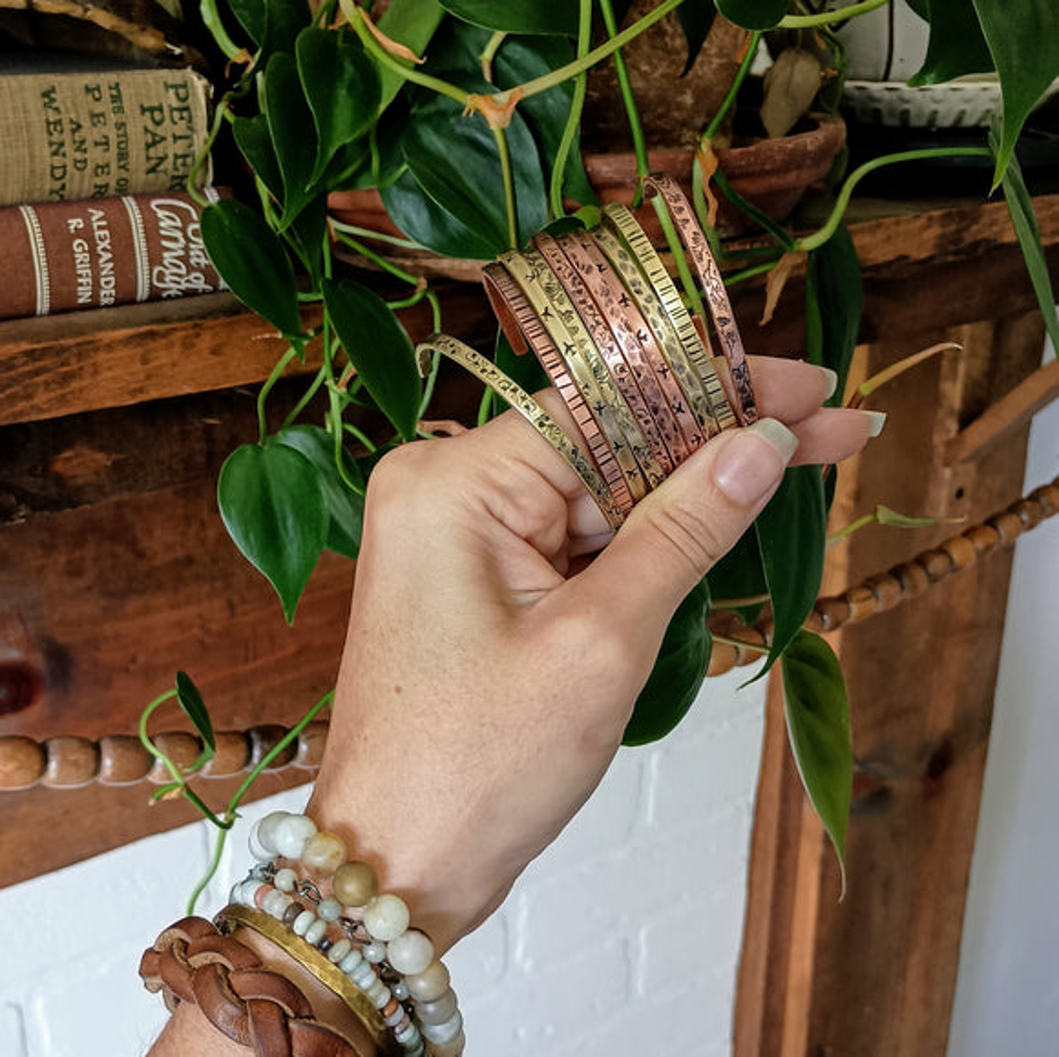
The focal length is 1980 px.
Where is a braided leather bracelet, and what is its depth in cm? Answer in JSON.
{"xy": [236, 994], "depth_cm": 46.8}
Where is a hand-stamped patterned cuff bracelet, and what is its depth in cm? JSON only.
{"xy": [618, 347], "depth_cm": 44.2}
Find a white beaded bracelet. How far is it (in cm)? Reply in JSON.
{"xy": [355, 931], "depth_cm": 47.6}
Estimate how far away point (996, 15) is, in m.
0.413
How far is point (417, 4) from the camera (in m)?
0.492
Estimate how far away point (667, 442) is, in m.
0.453
